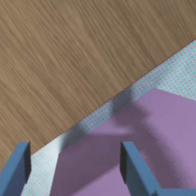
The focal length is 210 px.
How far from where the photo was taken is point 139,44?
1.146 ft

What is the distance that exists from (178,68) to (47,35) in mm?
1026

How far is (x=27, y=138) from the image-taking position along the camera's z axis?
358mm

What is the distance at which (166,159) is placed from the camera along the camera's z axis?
606 millimetres

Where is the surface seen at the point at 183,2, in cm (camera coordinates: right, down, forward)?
(13.3, -14.9, 34.5)

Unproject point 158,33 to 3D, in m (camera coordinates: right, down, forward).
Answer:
(0.096, -0.103, 0.349)

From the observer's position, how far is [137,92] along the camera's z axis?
1.213 m

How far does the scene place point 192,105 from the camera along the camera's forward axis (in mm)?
783

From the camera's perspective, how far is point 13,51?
331 millimetres

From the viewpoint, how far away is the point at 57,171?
1003mm

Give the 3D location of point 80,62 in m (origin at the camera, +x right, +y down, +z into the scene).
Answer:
(-0.030, -0.058, 0.345)

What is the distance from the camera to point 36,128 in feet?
1.168

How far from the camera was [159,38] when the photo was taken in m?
0.351
